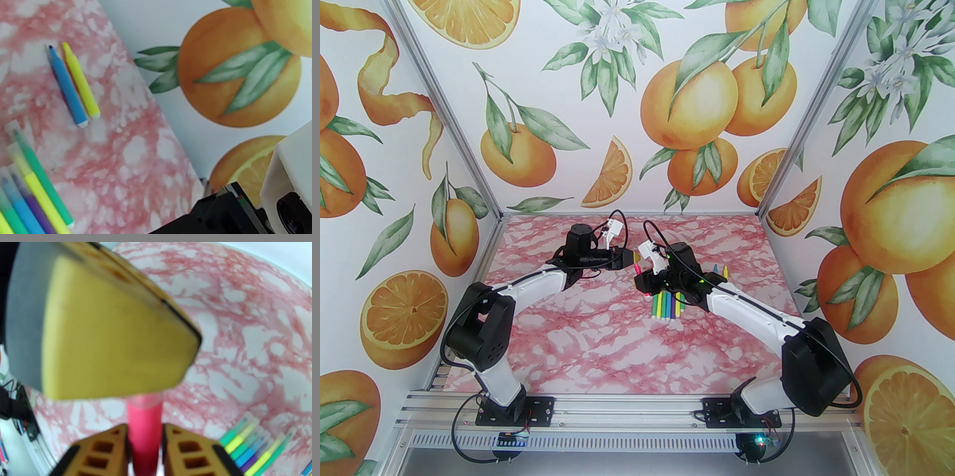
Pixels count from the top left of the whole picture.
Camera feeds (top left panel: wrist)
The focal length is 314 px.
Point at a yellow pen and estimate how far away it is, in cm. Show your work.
Position in the image: (82, 84)
Endpoints: (64, 42), (95, 117)
Apparent size = √((95 − 64)² + (117 − 42)²) = 81 px
Real size ≈ 12.0 cm
Depth = focal length × real size ÷ apparent size = 314 × 12.0 ÷ 81 = 46.5 cm
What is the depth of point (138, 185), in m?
0.48
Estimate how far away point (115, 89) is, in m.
0.54
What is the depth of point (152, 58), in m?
0.67
